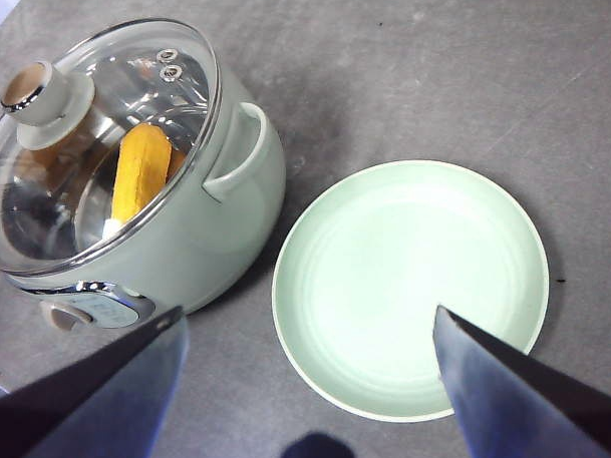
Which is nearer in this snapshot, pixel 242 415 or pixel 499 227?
pixel 499 227

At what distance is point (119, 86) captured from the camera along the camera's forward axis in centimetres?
44.6

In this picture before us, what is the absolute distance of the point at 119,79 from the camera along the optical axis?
1.447 ft

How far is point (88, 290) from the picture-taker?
32.1 centimetres

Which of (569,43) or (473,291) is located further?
(569,43)

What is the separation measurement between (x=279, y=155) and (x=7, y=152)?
240 millimetres

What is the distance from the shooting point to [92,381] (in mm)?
86

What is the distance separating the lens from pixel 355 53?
1.625ft

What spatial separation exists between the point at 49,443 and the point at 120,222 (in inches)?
12.81

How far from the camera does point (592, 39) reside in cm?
39.0

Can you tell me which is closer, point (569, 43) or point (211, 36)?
point (569, 43)

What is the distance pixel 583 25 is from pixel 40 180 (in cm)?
51.2

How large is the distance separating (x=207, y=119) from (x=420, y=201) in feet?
0.597

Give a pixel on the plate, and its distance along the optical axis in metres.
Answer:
(408,282), 0.351 metres

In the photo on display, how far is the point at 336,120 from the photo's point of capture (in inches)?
18.17

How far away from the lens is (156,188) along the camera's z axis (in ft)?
1.312

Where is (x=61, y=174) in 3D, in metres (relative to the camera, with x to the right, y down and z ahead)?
(-0.237, -0.053, 0.446)

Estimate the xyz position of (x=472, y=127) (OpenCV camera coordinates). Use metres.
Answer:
(0.146, -0.089, 0.397)

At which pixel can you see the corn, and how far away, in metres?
[140,171], 0.391 metres
